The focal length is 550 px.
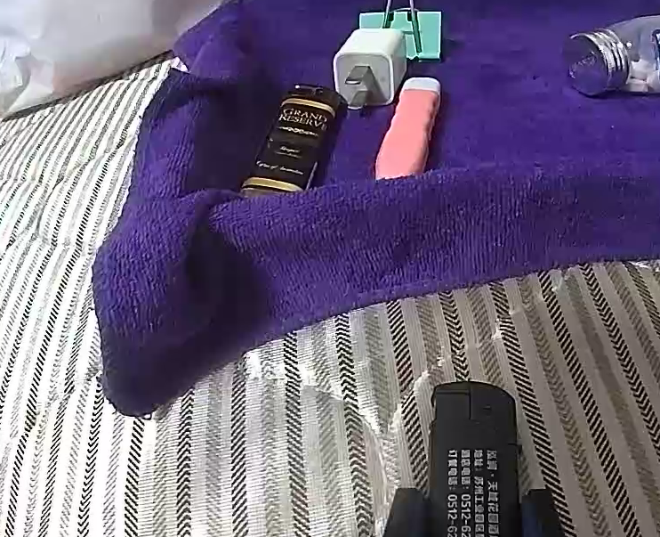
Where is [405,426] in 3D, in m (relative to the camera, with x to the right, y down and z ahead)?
(0.019, 0.040, 0.135)

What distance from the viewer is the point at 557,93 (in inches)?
9.07

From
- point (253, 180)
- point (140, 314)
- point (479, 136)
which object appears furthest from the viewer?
point (479, 136)

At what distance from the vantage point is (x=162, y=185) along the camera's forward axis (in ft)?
0.514

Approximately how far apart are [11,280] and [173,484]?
13.6 centimetres

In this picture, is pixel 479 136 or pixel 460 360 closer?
pixel 460 360

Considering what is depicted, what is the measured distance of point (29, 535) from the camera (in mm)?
131

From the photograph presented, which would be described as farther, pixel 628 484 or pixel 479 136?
pixel 479 136

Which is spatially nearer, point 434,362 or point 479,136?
point 434,362

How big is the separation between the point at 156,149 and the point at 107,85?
0.196 metres

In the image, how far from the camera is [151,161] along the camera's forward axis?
174 mm

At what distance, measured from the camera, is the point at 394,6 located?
28.8cm

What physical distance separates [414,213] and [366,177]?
0.195 ft

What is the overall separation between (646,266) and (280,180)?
12.7 cm

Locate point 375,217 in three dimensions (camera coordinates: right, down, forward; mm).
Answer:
(12, -13, 145)

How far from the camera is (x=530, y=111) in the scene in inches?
8.66

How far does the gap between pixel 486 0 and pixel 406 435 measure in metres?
0.260

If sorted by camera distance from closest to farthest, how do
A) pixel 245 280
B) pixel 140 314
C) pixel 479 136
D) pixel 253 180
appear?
pixel 140 314 → pixel 245 280 → pixel 253 180 → pixel 479 136

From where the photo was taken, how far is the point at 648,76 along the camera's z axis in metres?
0.214

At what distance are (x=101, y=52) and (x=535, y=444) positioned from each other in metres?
0.327

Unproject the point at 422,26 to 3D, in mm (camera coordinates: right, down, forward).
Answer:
(39, -124, 256)

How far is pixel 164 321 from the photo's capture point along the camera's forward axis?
0.132m

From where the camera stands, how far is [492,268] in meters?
0.157
